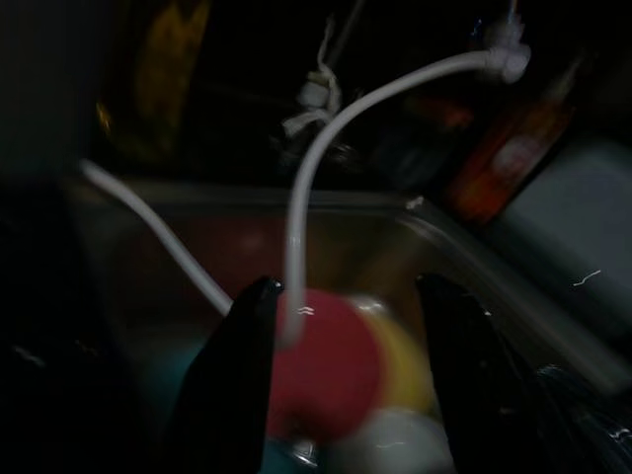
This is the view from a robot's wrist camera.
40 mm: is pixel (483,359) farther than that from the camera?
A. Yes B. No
A

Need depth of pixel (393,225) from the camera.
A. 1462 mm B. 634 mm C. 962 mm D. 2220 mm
B

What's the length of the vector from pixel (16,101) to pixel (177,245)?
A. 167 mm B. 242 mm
A

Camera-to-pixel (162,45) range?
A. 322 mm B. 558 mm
A

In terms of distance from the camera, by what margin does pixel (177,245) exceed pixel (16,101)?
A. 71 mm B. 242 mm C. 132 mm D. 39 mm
C

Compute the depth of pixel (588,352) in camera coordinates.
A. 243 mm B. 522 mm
B

